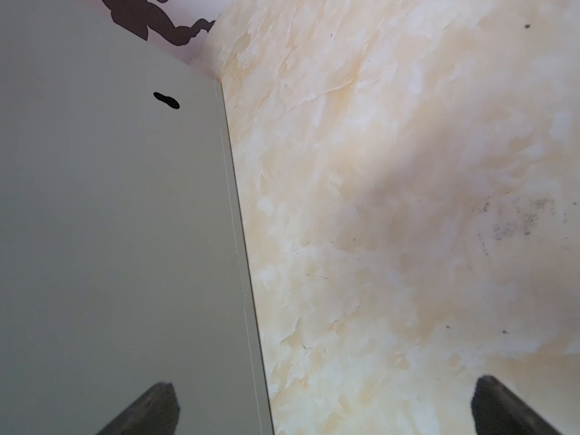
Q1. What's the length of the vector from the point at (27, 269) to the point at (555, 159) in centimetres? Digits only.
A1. 27.0

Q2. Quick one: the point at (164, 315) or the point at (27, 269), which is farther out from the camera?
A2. point at (164, 315)

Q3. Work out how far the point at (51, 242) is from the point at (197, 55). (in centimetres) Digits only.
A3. 37.0

